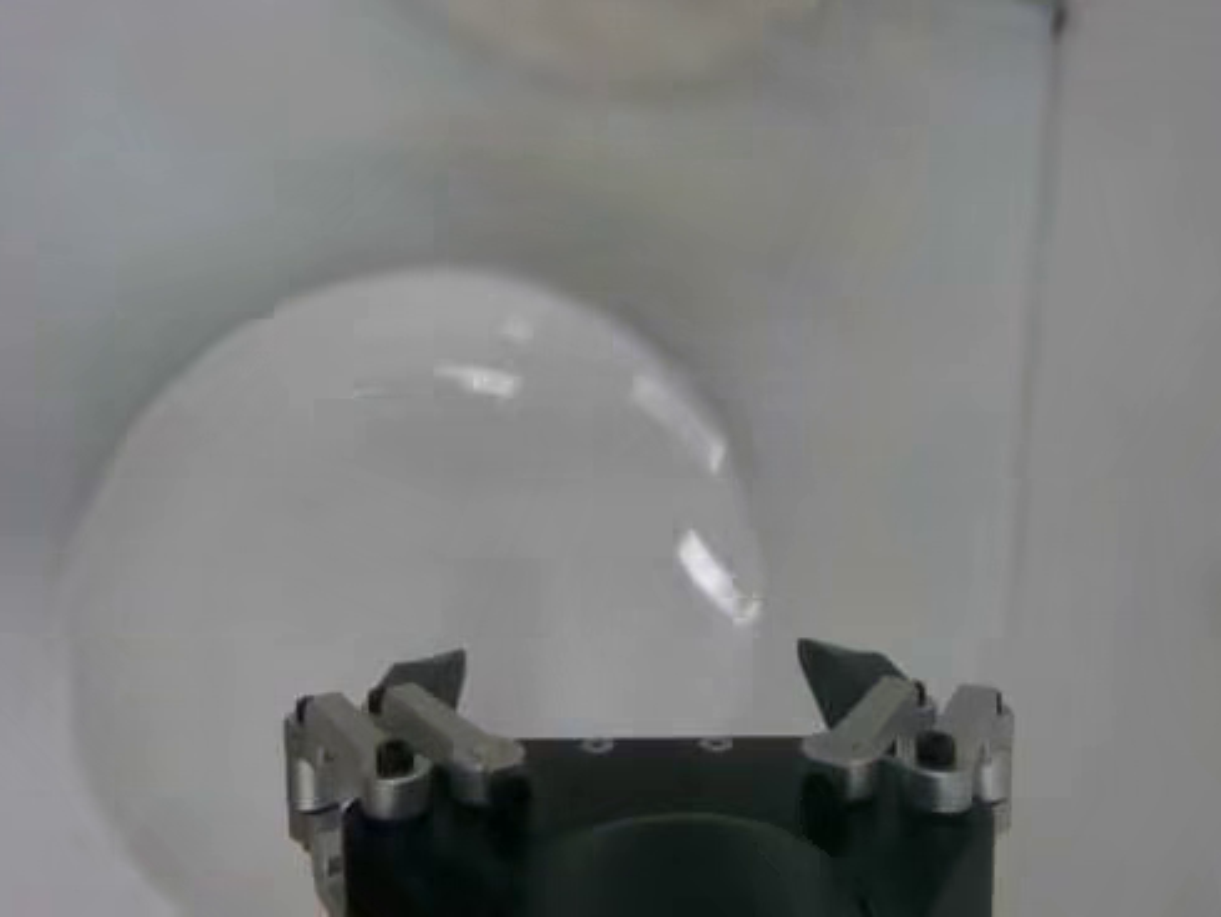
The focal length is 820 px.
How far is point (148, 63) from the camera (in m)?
0.338
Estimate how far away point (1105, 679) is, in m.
0.470
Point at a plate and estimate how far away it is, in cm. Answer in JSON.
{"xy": [419, 574], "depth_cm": 38.0}
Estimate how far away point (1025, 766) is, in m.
0.511
